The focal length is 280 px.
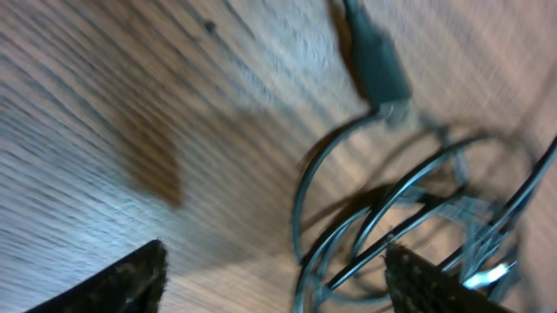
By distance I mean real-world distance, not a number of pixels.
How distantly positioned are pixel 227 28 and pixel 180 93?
2.6 cm

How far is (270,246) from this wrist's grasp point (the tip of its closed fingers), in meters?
0.04

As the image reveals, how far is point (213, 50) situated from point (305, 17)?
33 mm

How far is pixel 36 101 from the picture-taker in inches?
3.32

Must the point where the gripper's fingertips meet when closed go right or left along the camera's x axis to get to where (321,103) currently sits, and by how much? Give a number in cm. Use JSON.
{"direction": "right", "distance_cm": 1.7}

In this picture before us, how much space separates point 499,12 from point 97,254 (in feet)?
0.62

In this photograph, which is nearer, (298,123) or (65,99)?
(65,99)

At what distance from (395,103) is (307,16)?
0.166 ft

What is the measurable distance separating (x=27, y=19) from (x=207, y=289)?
0.391 ft

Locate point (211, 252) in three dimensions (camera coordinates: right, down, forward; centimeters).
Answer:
(-3.0, 4.2, 12.4)

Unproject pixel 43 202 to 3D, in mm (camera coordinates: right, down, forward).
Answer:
(-81, 16, 96)

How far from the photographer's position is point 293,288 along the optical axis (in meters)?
0.15

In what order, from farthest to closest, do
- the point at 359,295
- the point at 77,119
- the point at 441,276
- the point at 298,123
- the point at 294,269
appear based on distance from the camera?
the point at 359,295
the point at 294,269
the point at 298,123
the point at 77,119
the point at 441,276

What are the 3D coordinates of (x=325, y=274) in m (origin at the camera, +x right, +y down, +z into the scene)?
(0.025, 0.062, 0.149)

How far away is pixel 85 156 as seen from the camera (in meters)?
0.09

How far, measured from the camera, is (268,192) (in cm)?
12.0

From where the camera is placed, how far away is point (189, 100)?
96 millimetres

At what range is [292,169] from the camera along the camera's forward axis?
0.387 feet

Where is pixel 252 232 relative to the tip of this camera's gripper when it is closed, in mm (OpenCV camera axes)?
(-11, 0, 30)

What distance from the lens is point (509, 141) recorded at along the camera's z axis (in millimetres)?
148

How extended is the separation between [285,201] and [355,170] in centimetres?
3.5

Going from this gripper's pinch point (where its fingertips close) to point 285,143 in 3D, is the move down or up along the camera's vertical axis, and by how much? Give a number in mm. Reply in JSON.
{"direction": "up", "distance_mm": 39}

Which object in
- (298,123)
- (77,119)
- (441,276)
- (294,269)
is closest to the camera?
(441,276)

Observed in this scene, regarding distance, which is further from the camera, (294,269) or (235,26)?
(294,269)

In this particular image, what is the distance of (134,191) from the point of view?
10.3cm

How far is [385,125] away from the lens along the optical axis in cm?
12.2
